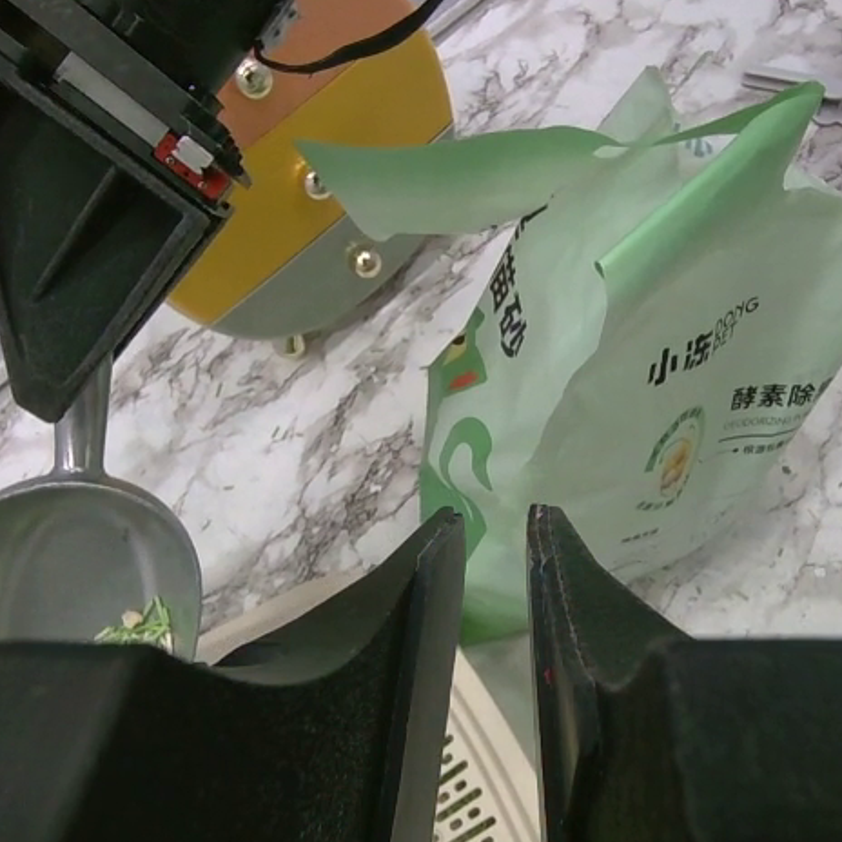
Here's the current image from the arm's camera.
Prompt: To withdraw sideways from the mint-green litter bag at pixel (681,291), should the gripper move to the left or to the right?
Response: Left

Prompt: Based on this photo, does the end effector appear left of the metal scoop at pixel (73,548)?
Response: No

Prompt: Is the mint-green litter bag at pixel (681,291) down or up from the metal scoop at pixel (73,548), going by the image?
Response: Up

